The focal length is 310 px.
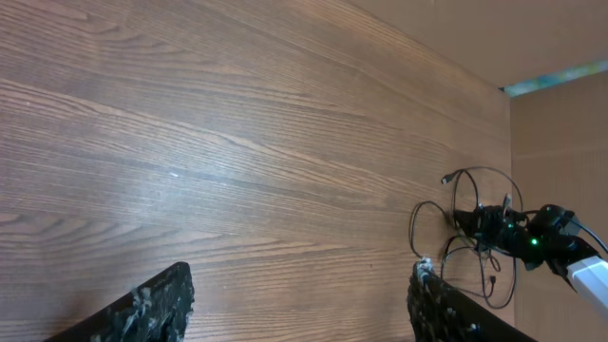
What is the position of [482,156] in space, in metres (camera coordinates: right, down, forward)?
(0.521, -0.045, 0.903)

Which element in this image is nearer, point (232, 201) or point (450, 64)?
point (232, 201)

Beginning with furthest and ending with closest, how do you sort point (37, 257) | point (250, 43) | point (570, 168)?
point (570, 168) > point (250, 43) > point (37, 257)

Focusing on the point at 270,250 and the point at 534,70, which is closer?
the point at 270,250

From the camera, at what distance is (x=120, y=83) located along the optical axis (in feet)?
1.46

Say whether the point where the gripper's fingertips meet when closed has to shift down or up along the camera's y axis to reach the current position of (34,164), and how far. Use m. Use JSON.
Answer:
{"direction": "up", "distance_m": 0.042}

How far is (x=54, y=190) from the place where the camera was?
1.295 ft

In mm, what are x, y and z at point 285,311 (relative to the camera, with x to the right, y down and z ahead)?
(-34, 244, 537)

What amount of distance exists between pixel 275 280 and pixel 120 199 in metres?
0.28

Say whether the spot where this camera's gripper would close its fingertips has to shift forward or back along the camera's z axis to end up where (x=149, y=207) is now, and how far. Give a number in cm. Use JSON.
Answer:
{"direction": "forward", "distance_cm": 35.3}

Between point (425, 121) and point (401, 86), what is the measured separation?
0.11 metres

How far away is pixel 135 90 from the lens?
1.496 feet

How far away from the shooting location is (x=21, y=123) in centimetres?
38.5

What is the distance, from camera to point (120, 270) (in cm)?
42.1

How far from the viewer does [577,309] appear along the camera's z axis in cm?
78.7

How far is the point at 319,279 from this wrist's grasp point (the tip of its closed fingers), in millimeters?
513

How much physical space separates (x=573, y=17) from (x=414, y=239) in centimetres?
60.7

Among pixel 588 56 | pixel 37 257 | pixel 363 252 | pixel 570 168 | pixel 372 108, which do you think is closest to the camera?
pixel 37 257

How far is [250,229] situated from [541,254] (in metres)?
0.53

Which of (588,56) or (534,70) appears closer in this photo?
(588,56)

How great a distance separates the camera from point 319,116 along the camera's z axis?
621 mm

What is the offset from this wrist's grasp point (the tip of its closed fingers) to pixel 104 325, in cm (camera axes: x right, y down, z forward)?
(-3.7, -0.5, -3.7)

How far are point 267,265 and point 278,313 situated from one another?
0.09 m

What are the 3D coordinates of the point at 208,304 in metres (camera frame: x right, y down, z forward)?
(-0.149, 0.205, 0.474)

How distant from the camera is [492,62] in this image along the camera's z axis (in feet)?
2.83

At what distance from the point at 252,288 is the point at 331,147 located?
0.30 metres

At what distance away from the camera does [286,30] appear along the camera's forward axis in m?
0.60
